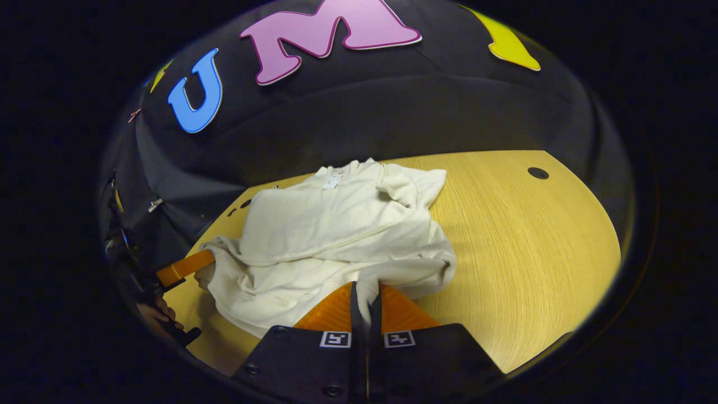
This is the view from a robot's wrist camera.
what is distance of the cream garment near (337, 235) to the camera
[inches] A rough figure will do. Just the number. 11
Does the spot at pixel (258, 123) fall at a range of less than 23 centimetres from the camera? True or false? False
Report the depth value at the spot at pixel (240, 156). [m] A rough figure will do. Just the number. 0.48
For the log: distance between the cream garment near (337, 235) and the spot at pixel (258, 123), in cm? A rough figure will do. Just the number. 39
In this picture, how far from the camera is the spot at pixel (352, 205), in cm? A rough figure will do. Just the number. 33
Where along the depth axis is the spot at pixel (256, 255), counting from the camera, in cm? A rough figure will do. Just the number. 29
